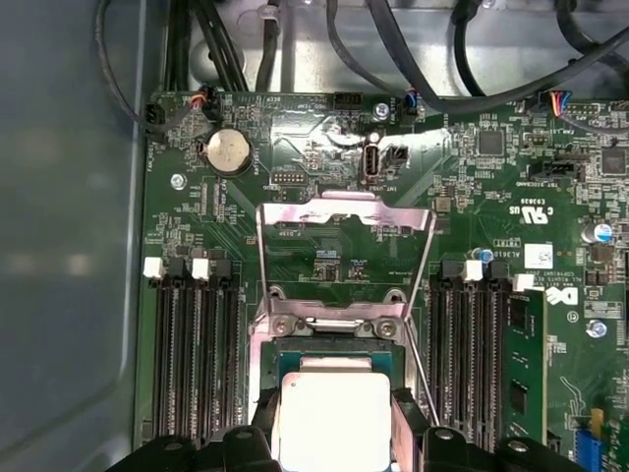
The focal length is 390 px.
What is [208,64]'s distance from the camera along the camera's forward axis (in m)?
0.201

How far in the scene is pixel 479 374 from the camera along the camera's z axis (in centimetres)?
17.3

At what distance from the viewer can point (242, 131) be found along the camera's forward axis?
0.596 ft

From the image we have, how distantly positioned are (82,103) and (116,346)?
9.9cm

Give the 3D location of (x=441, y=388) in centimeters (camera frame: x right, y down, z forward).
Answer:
(5.8, 6.7, 17.4)

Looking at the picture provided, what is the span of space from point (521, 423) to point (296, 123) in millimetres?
162

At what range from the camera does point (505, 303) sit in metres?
0.171

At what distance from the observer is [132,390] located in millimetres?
176

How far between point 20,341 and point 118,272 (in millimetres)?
57

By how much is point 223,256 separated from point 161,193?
42 millimetres

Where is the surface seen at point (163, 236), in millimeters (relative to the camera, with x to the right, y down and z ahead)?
(-69, -2, 182)

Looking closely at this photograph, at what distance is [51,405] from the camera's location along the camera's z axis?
0.413 ft

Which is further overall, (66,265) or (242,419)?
(242,419)

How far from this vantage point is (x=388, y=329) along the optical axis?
173mm

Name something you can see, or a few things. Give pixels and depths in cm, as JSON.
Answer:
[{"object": "open socket", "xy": [330, 325], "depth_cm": 17.3}]

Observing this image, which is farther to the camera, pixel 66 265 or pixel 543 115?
pixel 543 115

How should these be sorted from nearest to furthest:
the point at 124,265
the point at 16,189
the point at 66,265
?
the point at 16,189, the point at 66,265, the point at 124,265

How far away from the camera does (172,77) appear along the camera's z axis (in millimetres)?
200
